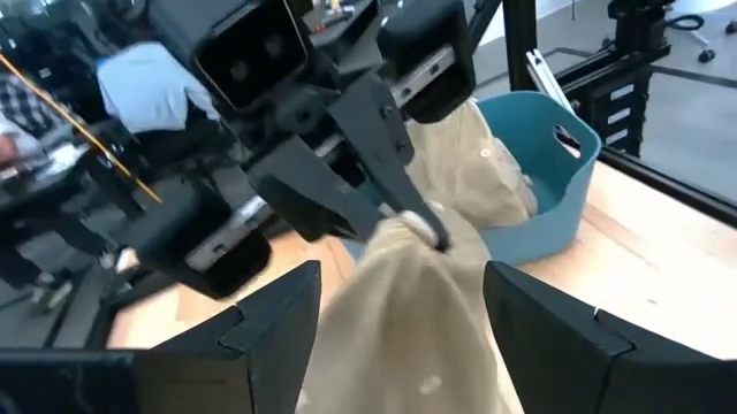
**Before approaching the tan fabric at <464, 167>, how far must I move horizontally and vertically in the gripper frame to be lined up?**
You'd move 7.4 cm right and 2.4 cm down.

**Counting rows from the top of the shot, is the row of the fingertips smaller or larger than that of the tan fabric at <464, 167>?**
The row number is larger for the fingertips.

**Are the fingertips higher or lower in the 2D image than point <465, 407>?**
The fingertips are higher in the 2D image.

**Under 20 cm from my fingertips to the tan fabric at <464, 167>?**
no

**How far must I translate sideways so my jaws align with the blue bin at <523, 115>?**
It comes to 17.1 cm right.

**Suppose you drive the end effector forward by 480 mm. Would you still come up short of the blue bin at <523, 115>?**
no

